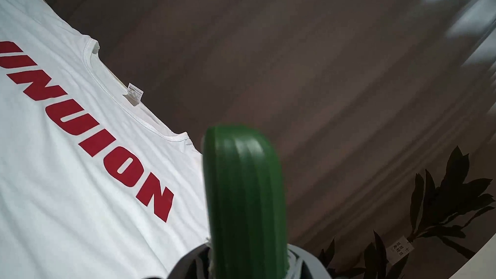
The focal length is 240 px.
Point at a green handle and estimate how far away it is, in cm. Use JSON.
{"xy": [241, 165], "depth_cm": 8.1}
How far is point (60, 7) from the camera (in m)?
0.734
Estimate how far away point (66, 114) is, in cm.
20.1
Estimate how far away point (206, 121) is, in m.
1.016
